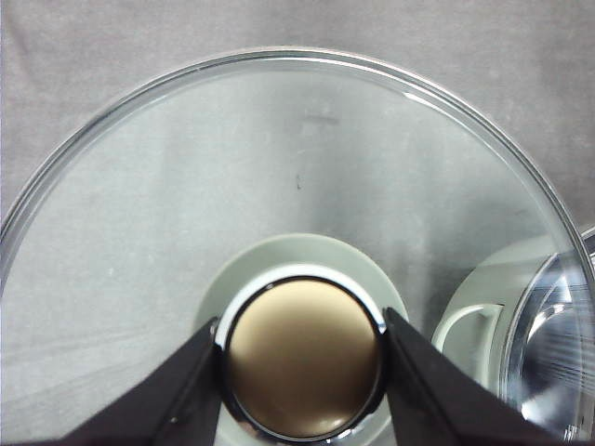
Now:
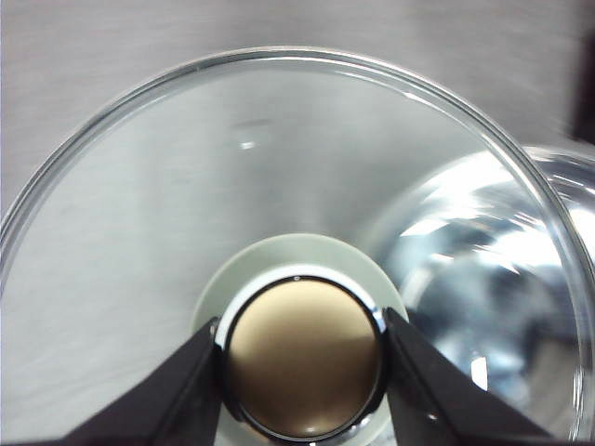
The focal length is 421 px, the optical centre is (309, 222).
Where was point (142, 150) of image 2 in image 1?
[266, 152]
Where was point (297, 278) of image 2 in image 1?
moved
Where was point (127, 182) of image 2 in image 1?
[249, 180]
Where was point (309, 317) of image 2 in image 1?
moved
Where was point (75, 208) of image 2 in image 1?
[198, 197]
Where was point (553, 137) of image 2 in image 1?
out of view
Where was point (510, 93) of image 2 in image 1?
out of view
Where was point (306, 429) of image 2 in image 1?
moved
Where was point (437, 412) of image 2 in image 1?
on the gripper
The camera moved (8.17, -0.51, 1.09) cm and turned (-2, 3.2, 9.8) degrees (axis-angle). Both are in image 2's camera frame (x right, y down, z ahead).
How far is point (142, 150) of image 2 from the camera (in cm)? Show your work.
Match in image 1: (266, 152)
Lens distortion: small
Without the rotation = (266, 152) rotated by (2, -3.2, -9.8) degrees = (229, 147)
Disparity in x = 229 − 142 = 87 px
Pixels from centre = 229 − 309 = -80 px
Depth = (focal length × move right − pixels from centre × move ahead) ÷ disparity = (421 × 8.17 − (-80) × 1.09) ÷ 87 = (3439.57 − (-87.2)) ÷ 87 = 3526.77 ÷ 87 = 40.5 cm
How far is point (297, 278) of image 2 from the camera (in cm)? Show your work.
Match in image 1: it moved, so can't triangulate
Depth ≈ 10.3 cm
